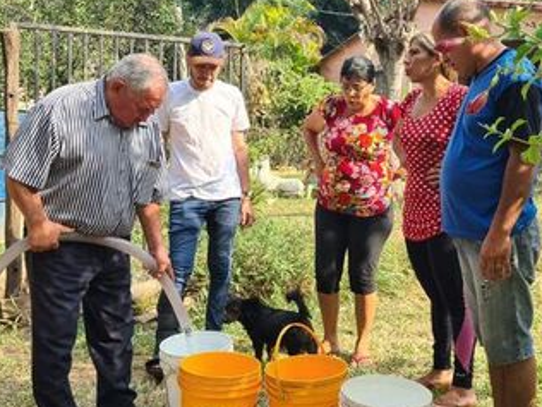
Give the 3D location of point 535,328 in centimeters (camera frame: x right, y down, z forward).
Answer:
(176, 83, 514)

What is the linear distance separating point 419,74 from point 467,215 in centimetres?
101

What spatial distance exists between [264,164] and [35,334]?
32.4 ft

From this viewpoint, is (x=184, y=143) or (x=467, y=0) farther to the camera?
(x=184, y=143)

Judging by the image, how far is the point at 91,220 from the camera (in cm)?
313

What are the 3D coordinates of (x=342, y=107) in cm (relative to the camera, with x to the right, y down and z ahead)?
(38, -52, 421)

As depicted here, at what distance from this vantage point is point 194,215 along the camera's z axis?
4108 mm

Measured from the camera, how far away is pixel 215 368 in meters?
3.04

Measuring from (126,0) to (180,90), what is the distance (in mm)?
19730

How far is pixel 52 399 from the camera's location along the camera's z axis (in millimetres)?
3155

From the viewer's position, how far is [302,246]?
6438 millimetres

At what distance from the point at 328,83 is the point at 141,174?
1596 cm

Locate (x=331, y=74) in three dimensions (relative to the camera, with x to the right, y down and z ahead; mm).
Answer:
(2082, -4393, 26711)

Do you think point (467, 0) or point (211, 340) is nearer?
point (467, 0)

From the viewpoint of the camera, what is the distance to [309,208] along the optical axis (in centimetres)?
1166

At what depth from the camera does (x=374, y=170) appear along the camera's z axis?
4114 mm

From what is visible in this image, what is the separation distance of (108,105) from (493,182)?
1.51 metres

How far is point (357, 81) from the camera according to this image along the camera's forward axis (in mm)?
4027

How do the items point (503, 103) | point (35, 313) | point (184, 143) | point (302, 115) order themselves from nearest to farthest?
point (503, 103), point (35, 313), point (184, 143), point (302, 115)

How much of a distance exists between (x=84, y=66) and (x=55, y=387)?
341 centimetres

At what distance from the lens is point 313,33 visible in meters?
19.6

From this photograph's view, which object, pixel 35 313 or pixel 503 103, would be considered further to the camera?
pixel 35 313

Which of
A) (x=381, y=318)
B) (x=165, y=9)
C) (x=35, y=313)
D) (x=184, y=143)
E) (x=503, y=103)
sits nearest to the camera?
(x=503, y=103)
